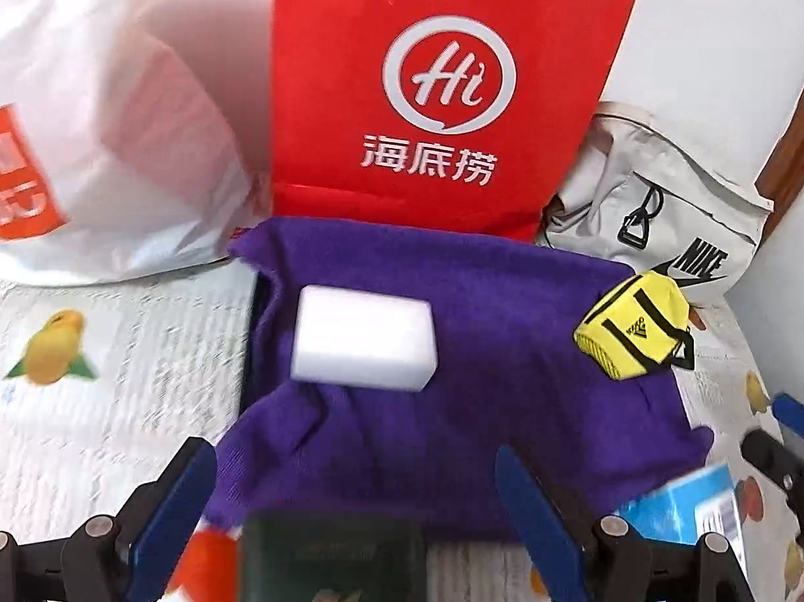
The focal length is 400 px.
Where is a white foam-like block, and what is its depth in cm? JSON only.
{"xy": [368, 339], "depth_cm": 22.4}
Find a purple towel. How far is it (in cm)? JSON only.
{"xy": [513, 378], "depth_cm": 27.3}
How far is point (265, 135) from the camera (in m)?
0.291
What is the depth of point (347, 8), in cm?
17.5
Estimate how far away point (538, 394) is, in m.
0.269
